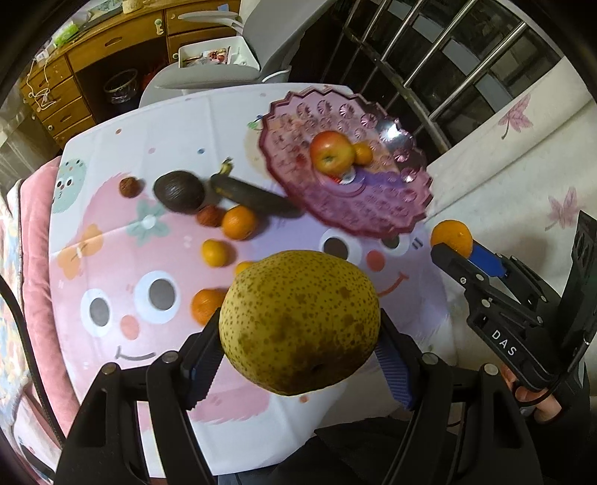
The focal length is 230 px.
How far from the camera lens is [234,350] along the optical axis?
7.6 centimetres

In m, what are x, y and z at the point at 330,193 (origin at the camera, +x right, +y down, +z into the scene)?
(0.050, -0.090, 0.340)

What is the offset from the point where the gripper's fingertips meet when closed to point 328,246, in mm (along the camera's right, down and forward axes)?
(44, -45, 194)

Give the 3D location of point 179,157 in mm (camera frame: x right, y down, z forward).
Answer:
(-186, -150, 305)

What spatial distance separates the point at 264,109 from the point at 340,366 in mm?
424

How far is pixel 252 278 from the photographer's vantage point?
0.084 m

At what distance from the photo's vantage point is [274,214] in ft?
0.939

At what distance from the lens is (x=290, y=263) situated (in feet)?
0.281

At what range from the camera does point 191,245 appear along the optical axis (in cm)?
28.2

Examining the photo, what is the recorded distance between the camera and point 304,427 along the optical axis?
257mm

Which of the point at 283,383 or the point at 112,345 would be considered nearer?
the point at 283,383

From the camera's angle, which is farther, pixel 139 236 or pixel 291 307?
pixel 139 236

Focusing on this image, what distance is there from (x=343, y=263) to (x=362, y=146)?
319 mm

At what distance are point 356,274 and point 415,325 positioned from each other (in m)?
0.313

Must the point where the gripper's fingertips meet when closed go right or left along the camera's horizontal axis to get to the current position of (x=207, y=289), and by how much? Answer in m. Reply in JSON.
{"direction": "left", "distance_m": 0.105}

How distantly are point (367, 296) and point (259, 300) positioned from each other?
0.041 m

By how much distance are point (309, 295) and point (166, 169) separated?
1.093 feet

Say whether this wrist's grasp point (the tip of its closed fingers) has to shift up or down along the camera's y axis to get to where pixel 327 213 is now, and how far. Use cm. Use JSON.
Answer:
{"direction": "up", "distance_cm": 8.1}

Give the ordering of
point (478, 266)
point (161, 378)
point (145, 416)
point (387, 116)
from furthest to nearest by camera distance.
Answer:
point (387, 116) → point (145, 416) → point (478, 266) → point (161, 378)

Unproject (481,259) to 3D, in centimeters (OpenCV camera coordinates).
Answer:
(16.4, 0.5, 15.7)

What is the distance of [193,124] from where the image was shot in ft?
1.061

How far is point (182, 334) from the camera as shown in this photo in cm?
25.3

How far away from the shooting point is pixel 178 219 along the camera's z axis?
0.285m

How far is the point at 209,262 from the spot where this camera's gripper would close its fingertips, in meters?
0.172

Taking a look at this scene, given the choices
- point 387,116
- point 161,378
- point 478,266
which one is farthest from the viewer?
point 387,116

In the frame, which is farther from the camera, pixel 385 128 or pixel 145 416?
pixel 385 128

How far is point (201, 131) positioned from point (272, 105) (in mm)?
133
